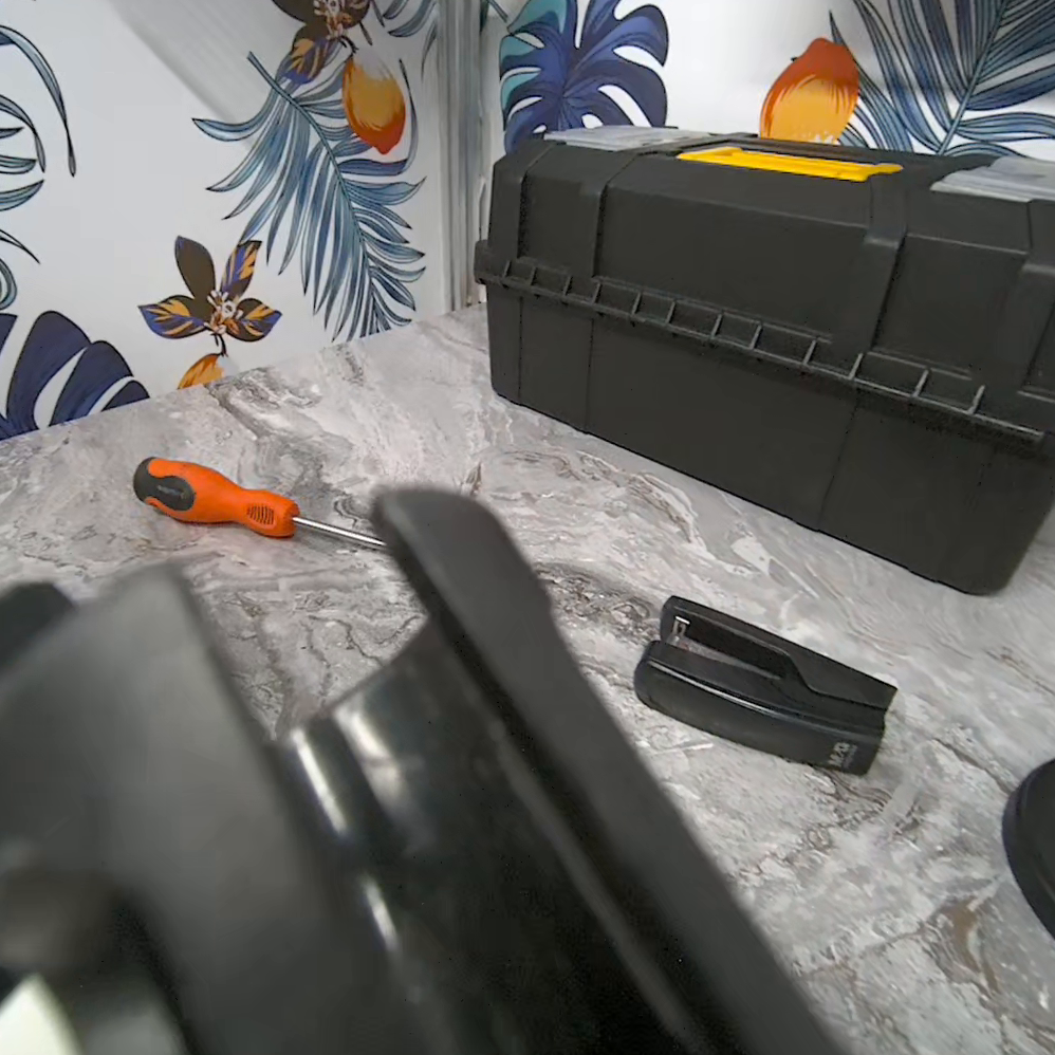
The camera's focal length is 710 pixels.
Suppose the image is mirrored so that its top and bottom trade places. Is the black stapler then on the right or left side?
right
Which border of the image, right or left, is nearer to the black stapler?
right
